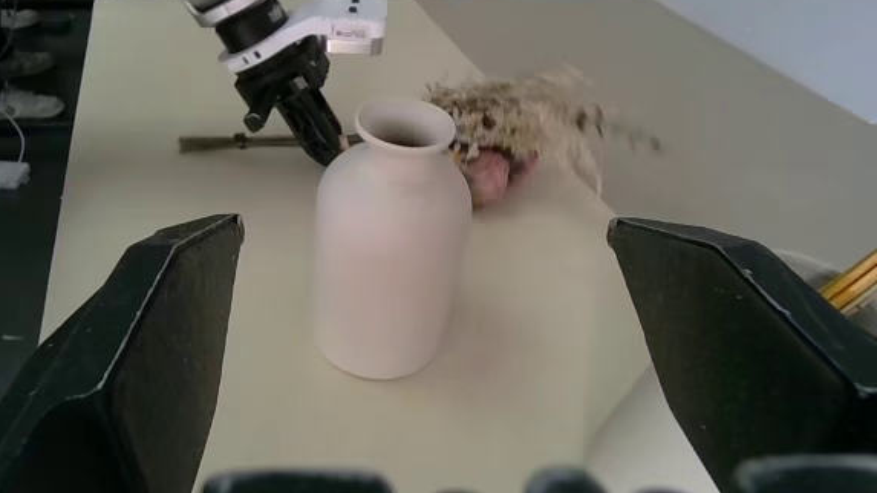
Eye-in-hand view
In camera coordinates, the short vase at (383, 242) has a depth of 11 in.
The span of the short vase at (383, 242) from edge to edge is 3 in.
